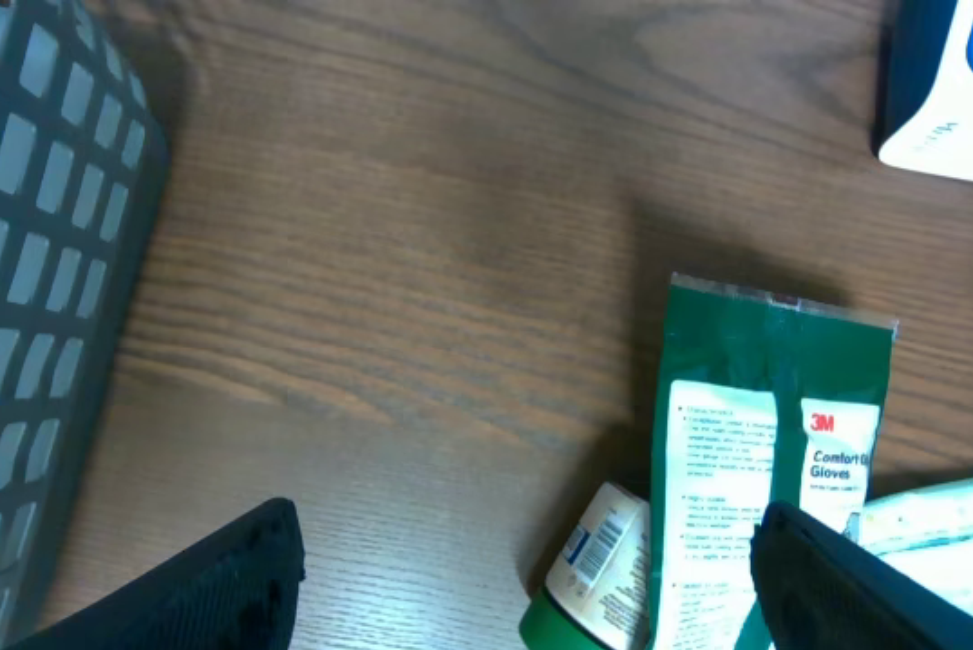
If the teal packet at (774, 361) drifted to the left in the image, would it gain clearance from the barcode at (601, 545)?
no

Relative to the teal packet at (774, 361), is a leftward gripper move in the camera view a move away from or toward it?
away from

